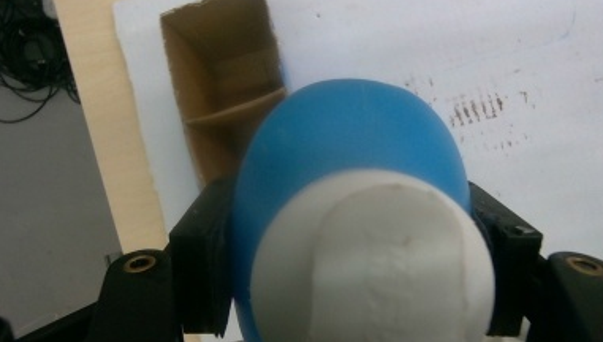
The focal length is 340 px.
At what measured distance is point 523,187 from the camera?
45.4 cm

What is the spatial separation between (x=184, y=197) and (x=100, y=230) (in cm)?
94.5

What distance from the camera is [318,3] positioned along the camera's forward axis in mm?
457

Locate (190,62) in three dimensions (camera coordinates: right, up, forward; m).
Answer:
(-0.119, 0.116, 0.368)

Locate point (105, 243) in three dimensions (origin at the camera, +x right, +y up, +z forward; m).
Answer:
(-0.705, -0.259, 1.231)

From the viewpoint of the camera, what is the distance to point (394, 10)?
17.79 inches

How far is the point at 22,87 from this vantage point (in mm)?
1215

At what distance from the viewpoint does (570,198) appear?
0.45m

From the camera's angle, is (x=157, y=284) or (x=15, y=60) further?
(x=15, y=60)

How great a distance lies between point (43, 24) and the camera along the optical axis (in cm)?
112.5

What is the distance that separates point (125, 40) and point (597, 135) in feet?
2.14

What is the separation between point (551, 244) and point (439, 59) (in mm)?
291

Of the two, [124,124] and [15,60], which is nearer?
[124,124]

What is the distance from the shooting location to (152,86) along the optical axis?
48.4cm

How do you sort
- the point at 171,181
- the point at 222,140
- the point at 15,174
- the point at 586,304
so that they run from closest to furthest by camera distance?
the point at 586,304 < the point at 222,140 < the point at 171,181 < the point at 15,174

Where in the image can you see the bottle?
[348, 141]

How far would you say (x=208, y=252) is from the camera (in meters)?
0.07

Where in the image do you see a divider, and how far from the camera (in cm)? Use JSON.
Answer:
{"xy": [230, 114], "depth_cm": 31.3}

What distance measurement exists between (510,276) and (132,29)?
1.784 feet
